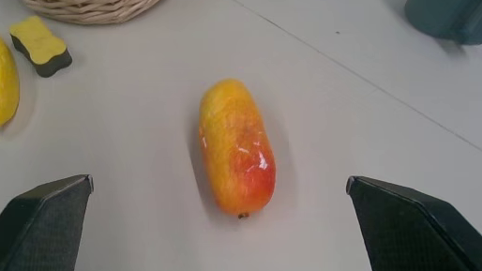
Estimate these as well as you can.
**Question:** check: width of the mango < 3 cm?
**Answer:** nope

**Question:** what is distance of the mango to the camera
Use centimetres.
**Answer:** 26.1 cm

